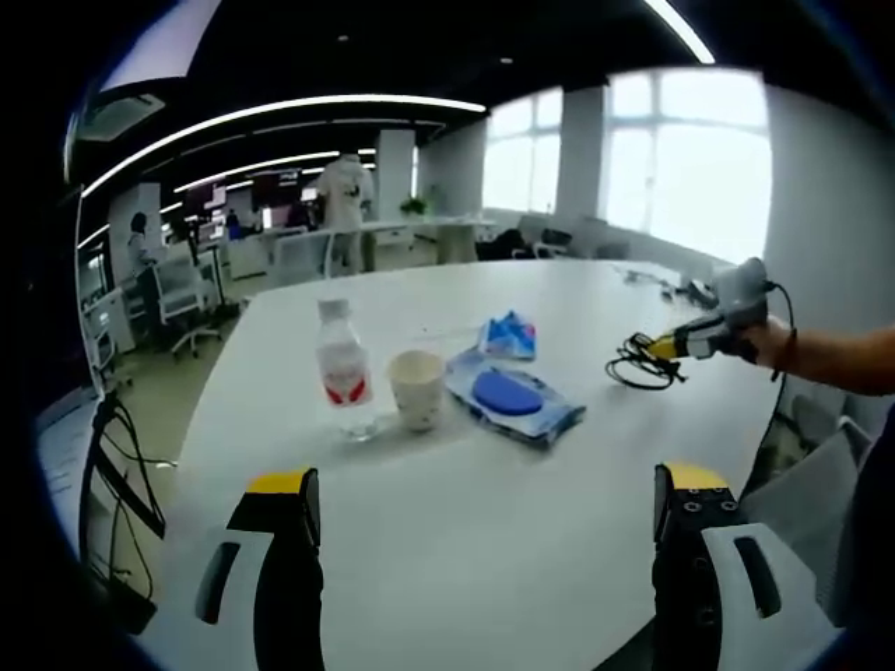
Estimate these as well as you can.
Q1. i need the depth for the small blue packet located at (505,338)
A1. 52.1 cm.

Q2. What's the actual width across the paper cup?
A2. 5.6 cm.

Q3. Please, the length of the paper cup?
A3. 9.9 cm.

